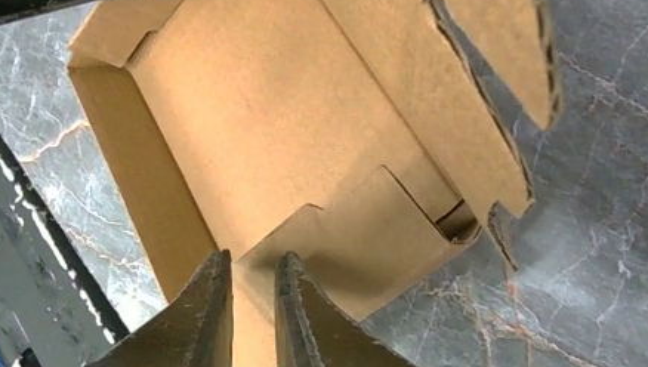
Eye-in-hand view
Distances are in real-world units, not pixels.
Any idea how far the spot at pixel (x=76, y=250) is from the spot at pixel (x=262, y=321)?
124 millimeters

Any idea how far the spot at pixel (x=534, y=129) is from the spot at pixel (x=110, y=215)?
156 millimeters

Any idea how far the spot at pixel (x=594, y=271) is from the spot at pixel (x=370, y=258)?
54 millimeters

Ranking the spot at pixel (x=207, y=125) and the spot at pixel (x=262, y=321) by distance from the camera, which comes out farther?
the spot at pixel (x=207, y=125)

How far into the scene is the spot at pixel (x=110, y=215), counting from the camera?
241 millimeters

